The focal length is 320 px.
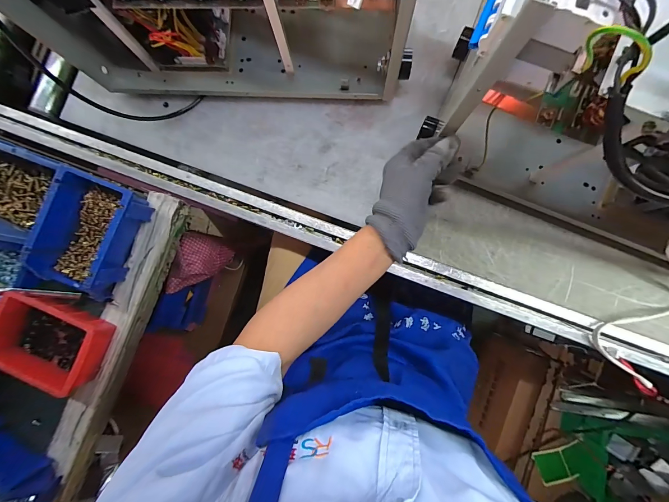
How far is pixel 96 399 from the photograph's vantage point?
462 millimetres

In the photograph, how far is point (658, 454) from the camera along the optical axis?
70.4 centimetres

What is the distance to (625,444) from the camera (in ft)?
2.31

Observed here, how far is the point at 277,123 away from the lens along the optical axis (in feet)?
1.66

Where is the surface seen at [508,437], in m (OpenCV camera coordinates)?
(0.472, 0.506, 0.892)

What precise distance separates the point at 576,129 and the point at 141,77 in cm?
60.5

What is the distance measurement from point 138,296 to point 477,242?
50.7cm

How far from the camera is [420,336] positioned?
0.56 metres

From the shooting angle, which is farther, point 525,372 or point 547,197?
point 525,372

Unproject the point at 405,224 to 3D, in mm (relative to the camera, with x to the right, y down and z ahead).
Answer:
(71, -27, 323)

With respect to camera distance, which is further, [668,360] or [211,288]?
[211,288]

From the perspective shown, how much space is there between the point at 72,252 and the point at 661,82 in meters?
0.67

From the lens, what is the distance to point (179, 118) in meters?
0.50

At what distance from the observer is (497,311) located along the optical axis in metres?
0.47

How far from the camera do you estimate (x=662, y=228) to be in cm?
41.9

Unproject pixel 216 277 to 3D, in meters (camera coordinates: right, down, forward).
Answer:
(-0.303, 0.066, 0.808)

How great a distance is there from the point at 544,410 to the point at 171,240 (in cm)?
93.3

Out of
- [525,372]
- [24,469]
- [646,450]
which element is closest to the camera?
[24,469]

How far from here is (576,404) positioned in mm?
791

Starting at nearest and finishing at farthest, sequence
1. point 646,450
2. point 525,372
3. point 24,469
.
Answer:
point 24,469 → point 646,450 → point 525,372

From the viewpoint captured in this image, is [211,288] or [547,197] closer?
[547,197]

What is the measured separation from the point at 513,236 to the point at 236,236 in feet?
1.89

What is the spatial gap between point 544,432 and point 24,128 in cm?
125.2
